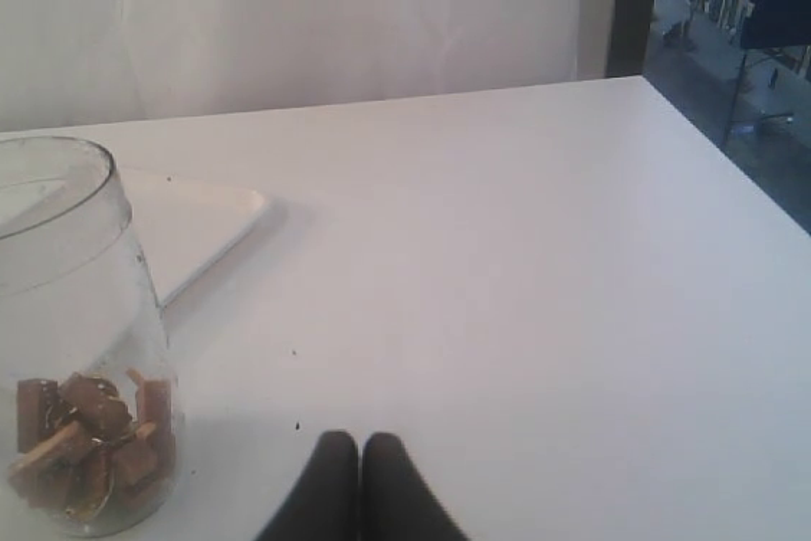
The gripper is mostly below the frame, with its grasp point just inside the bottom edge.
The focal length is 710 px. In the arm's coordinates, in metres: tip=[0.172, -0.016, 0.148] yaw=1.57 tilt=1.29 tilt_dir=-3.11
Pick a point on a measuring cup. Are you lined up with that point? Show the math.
Measuring cup: pixel (35, 333)
Spot straight below the gripper: below the image
Offset right in the image ≈ -0.107 m
Offset up in the image ≈ 0.107 m
Image right, in the arm's axes = (cos(yaw), sin(yaw)) = (cos(1.57), sin(1.57)) = (0.001, 1.000)
Image up, in the arm's axes = (-sin(yaw), cos(yaw)) = (-1.000, 0.001)
Move = offset right * image right + offset up * image up = -0.107 * (0.001, 1.000) + 0.107 * (-1.000, 0.001) = (-0.107, -0.107) m
New position = tip + move = (0.172, -0.016) + (-0.107, -0.107) = (0.065, -0.123) m
Distance to move = sqrt((-0.107)^2 + (-0.107)^2) = 0.151 m
Lined up (within 0.02 m)? 0.151 >= 0.02, so no
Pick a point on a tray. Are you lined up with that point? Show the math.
Tray: pixel (202, 217)
Spot straight below the gripper: below the image
Offset right in the image ≈ -0.125 m
Offset up in the image ≈ 0.395 m
Image right, in the arm's axes = (cos(yaw), sin(yaw)) = (cos(1.57), sin(1.57)) = (0.001, 1.000)
Image up, in the arm's axes = (-sin(yaw), cos(yaw)) = (-1.000, 0.001)
Move = offset right * image right + offset up * image up = -0.125 * (0.001, 1.000) + 0.395 * (-1.000, 0.001) = (-0.395, -0.125) m
New position = tip + move = (0.172, -0.016) + (-0.395, -0.125) = (-0.223, -0.141) m
Distance to move = sqrt((-0.395)^2 + (-0.125)^2) = 0.414 m
Lined up (within 0.02 m)? 0.414 >= 0.02, so no
